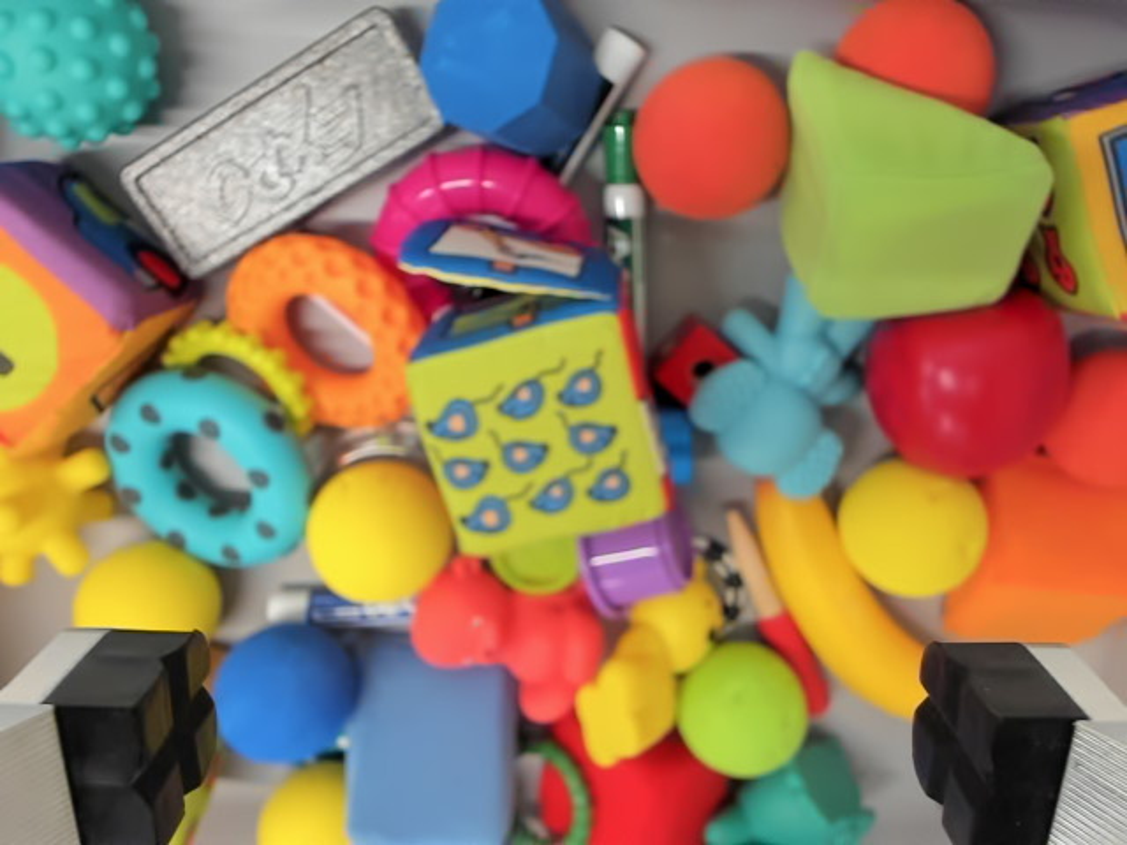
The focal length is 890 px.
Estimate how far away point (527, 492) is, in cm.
30.8
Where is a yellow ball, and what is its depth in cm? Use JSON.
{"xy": [379, 529], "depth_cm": 37.0}
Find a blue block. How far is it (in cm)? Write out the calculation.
Location: (432, 749)
Edges: (346, 736), (517, 746)
Size in pixels = sqrt((517 - 346)^2 + (746 - 736)^2) = 171 px
Physical size ≈ 8.1 cm
Distance = focal length * physical size / size in pixels = 890 * 8.1 / 171 = 42.2 cm
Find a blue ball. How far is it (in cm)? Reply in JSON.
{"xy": [282, 690], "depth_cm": 39.4}
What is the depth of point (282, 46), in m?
0.363
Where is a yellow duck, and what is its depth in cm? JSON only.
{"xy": [638, 678], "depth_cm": 39.5}
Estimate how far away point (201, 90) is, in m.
0.369
